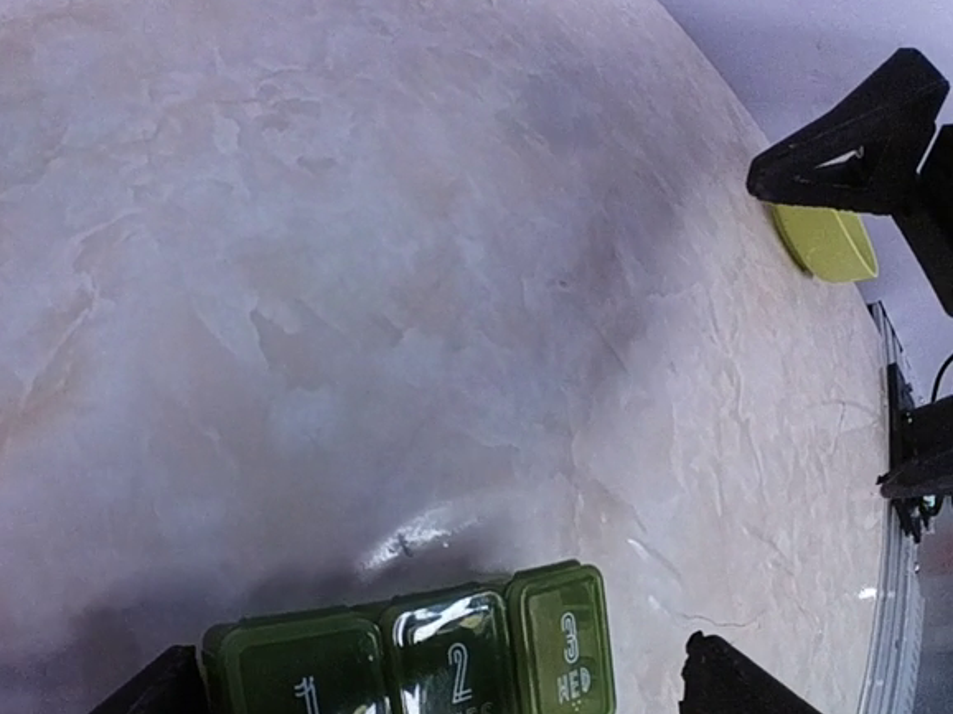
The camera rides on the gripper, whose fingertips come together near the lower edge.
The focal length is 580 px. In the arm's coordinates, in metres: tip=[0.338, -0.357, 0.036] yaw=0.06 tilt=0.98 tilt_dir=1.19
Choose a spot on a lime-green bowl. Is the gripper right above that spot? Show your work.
Lime-green bowl: pixel (825, 241)
Going straight down, the gripper lands at: (435, 678)
Gap right in the image: about 0.315 m
Gap up in the image: about 0.231 m
Image right, in the arm's axes = (cos(yaw), sin(yaw)) = (cos(0.06), sin(0.06)) = (0.998, 0.060)
Image up, in the arm's axes = (-sin(yaw), cos(yaw)) = (-0.060, 0.998)
Move = gap right * image right + gap up * image up = 0.315 * (0.998, 0.060) + 0.231 * (-0.060, 0.998) = (0.301, 0.249) m
New position = tip + move = (0.338, -0.357) + (0.301, 0.249) = (0.639, -0.108) m
Distance to move = sqrt(0.301^2 + 0.249^2) = 0.391 m
Lined up (within 0.02 m)? 0.391 >= 0.02, so no
